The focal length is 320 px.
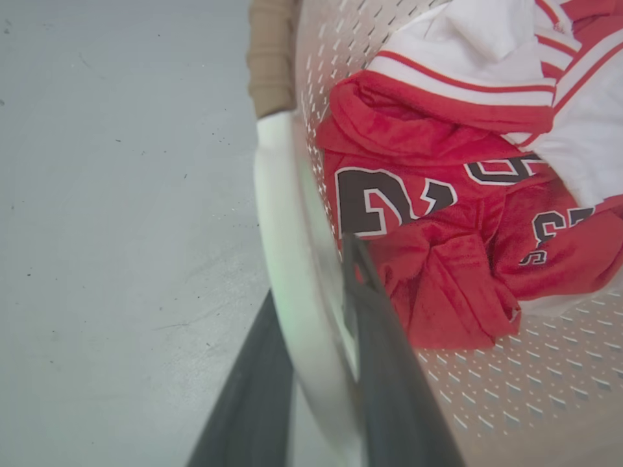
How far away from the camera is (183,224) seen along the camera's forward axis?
0.778 ft

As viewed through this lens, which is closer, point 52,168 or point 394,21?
point 394,21

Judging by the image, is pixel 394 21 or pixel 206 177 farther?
pixel 206 177

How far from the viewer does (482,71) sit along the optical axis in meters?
0.168

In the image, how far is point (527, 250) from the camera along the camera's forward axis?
0.627ft

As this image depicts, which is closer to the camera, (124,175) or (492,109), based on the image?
(492,109)

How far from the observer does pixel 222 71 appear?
21.7 centimetres

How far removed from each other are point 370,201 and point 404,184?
0.082 feet

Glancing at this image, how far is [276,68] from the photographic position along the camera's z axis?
7.5 centimetres

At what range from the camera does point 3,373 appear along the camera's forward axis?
0.840ft

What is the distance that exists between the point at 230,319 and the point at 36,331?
0.489 feet

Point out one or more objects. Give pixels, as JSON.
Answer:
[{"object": "white side handle", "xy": [285, 214]}]

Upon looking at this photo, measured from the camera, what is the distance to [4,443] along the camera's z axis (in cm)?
26.8

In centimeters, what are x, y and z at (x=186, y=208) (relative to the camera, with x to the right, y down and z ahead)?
(-9.0, -1.8, 23.5)

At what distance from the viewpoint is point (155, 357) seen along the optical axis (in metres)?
0.252

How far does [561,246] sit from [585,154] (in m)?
0.059

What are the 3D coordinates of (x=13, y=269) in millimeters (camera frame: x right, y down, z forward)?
(-222, 27, 243)

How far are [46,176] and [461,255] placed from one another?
0.291 m
